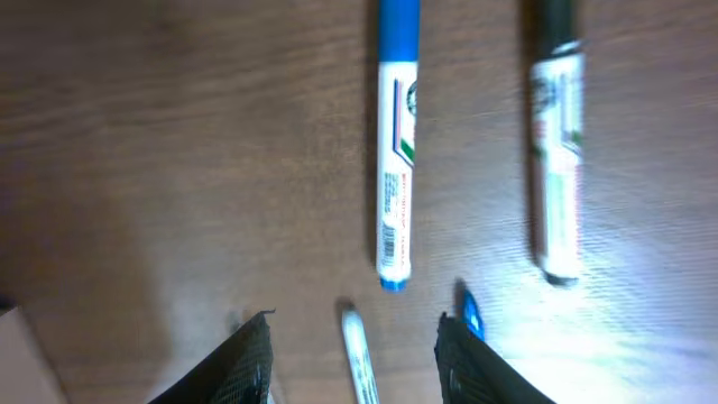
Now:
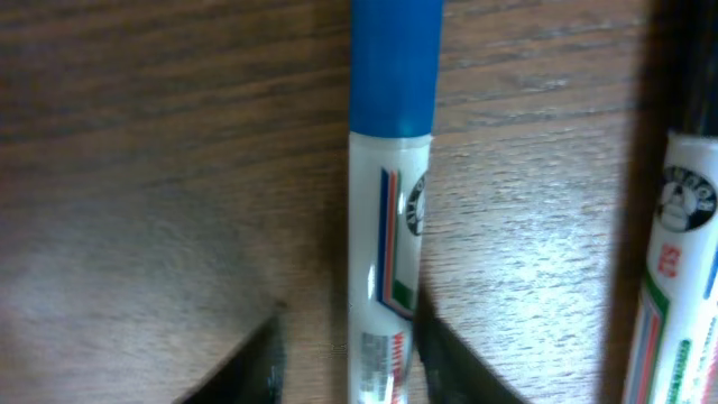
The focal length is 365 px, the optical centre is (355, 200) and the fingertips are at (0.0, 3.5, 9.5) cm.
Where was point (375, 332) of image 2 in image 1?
[392, 171]
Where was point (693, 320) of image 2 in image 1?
[556, 161]
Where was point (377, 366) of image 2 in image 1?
[393, 194]
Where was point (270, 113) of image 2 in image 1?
[338, 60]
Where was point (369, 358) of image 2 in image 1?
[389, 189]
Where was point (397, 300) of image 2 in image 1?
[403, 150]
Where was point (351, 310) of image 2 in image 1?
[379, 159]
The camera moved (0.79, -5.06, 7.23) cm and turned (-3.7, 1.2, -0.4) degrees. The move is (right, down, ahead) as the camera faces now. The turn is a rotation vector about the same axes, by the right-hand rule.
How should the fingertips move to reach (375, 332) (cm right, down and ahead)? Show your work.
In image 1: (392, 171)
Lens distortion: small
Without the rotation = (392, 171) rotated by (3.7, -1.2, 0.4) degrees = (385, 147)
Shift in y = 147 − 332 = -185 px
Pixels from centre = 147 − 200 = -53 px
Depth = (focal length × move down − pixels from centre × move ahead) / shift = (365 × (-5.06) − (-53) × 7.23) / (-185) = (-1846.9 − (-383.19)) / (-185) = -1463.71 / (-185) = 7.9 cm
Right of the camera = (x − centre x) × depth / focal length = (375 − 355) × 7.9 / 365 = 0.4 cm
Down from the camera = (y − centre y) × depth / focal length = (332 − 200) × 7.9 / 365 = 2.9 cm
Offset = (right, down, depth) − fingertips = (0.4, 2.9, 7.9) − (0.0, 3.5, 9.5) = (0.4, -0.6, -1.6) cm
Between the fingers? maybe
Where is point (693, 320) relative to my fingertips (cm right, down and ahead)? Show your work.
In image 1: (556, 161)
Lens distortion: small
Without the rotation = (556, 161) rotated by (3.7, -1.2, 0.4) degrees = (548, 139)
Shift in y = 139 − 320 = -181 px
Pixels from centre = 139 − 200 = -61 px
Depth = (focal length × move down − pixels from centre × move ahead) / shift = (365 × (-5.06) − (-61) × 7.23) / (-181) = (-1846.9 − (-441.03)) / (-181) = -1405.87 / (-181) = 7.8 cm
Right of the camera = (x − centre x) × depth / focal length = (693 − 355) × 7.8 / 365 = 7.2 cm
Down from the camera = (y − centre y) × depth / focal length = (320 − 200) × 7.8 / 365 = 2.6 cm
Offset = (right, down, depth) − fingertips = (7.2, 2.6, 7.8) − (0.0, 3.5, 9.5) = (7.2, -0.9, -1.7) cm
Between the fingers? no
